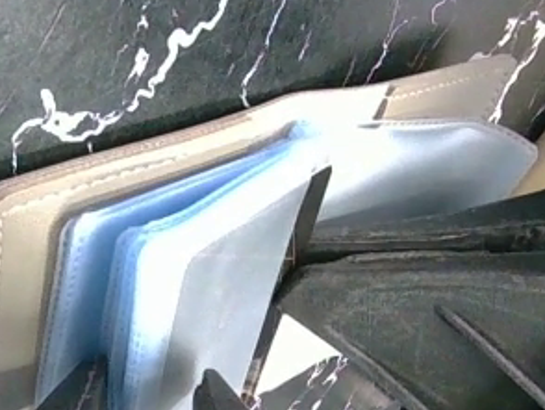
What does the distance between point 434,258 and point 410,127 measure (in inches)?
1.42

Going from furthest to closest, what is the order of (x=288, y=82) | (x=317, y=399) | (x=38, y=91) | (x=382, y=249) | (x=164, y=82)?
(x=317, y=399) > (x=382, y=249) > (x=288, y=82) > (x=164, y=82) > (x=38, y=91)

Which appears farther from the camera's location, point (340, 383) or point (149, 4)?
point (340, 383)

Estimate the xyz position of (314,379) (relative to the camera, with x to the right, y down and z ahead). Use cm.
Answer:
(1.6, 6.9, 28.7)

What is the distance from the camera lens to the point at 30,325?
0.126 m

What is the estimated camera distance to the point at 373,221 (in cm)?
20.1

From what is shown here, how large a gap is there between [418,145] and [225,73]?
7.4cm

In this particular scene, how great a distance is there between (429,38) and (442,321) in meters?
0.069

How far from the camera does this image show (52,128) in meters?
0.109

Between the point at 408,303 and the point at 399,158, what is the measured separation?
0.039 metres

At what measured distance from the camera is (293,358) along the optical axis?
0.805ft

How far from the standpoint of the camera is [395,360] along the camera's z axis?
0.181m

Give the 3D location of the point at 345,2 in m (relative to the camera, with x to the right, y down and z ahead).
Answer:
(0.014, -0.040, 0.153)

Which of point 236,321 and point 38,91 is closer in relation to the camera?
point 38,91

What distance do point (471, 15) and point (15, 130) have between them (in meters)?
0.137

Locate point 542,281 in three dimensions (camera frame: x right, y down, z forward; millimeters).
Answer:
(57, 17, 164)

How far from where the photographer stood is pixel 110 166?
0.391 ft

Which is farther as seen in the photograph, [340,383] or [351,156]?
[340,383]

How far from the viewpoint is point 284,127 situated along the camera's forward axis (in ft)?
0.510

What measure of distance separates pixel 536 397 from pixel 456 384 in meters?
0.018

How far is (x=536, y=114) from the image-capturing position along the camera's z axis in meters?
0.300

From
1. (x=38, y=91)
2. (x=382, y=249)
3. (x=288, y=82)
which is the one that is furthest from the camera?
(x=382, y=249)

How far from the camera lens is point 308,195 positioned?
162mm
